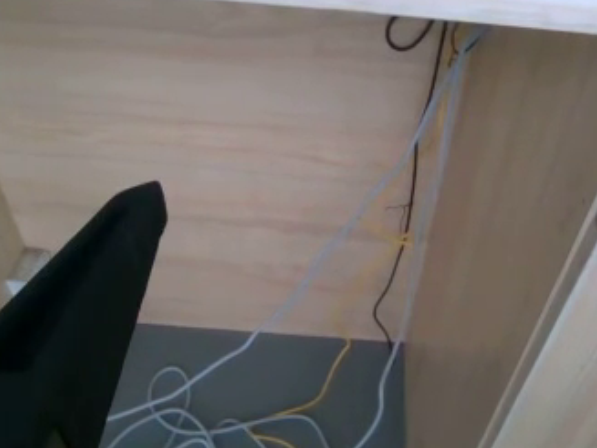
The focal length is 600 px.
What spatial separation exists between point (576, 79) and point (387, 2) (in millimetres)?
208

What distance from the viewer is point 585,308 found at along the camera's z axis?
0.421 meters

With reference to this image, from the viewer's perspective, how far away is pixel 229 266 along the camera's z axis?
114.3cm

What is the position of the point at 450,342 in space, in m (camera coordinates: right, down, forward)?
(0.201, 0.155, 0.773)

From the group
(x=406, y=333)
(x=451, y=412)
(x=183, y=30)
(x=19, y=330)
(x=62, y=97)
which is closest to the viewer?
(x=19, y=330)

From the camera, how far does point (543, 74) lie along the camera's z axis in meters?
0.494

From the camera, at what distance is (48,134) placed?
97.9cm

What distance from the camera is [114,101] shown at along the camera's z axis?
928mm

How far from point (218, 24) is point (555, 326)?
60.3 cm

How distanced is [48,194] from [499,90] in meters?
0.777

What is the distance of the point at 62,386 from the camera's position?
0.086 metres

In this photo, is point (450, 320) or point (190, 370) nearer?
point (450, 320)

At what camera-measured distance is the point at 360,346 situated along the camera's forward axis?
1.219 metres

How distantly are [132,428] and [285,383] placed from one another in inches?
11.36

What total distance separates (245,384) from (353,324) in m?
0.240

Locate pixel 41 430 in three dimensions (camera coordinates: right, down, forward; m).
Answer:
(-0.032, 0.026, 0.079)

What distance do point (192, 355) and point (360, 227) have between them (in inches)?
17.75

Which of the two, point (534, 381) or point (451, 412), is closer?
point (534, 381)

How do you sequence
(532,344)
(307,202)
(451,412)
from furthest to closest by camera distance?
(307,202)
(451,412)
(532,344)

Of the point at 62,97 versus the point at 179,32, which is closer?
the point at 179,32

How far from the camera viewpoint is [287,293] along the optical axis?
118.0cm

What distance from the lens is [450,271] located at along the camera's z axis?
0.806 m

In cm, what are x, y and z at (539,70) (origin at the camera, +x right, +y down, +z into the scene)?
(21.1, -13.4, 50.6)
